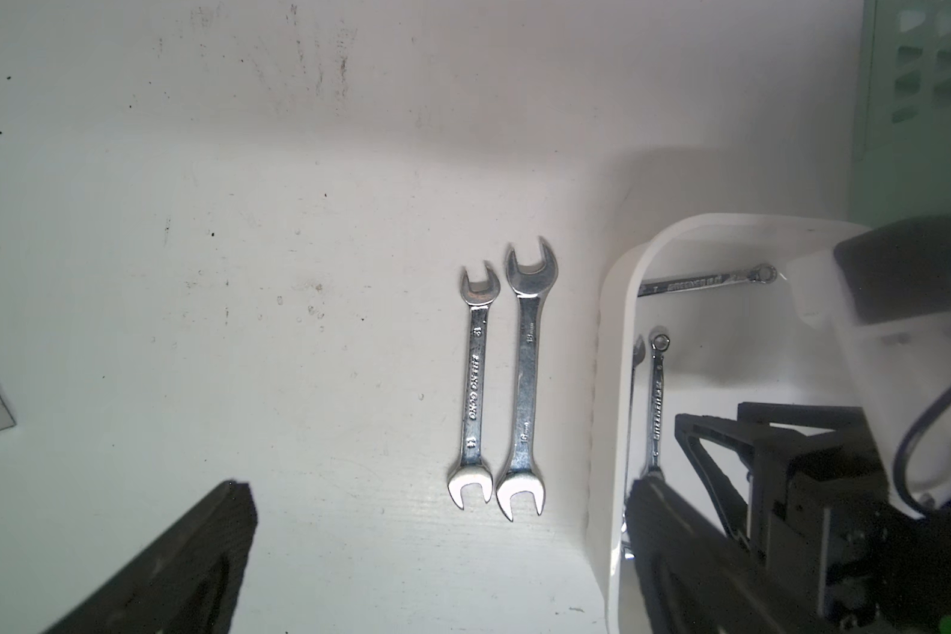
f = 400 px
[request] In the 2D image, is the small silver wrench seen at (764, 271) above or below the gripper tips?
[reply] Above
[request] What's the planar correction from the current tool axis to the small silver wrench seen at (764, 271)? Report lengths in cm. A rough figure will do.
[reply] 22 right, 4 down
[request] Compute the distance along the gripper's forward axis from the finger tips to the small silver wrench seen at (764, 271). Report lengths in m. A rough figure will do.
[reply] 0.18
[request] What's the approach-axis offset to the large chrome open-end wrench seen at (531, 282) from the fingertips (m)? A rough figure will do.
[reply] 0.18
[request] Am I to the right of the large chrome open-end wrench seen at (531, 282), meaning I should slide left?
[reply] Nope
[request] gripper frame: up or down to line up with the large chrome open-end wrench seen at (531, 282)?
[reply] down
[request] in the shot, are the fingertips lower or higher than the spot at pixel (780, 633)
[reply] Higher
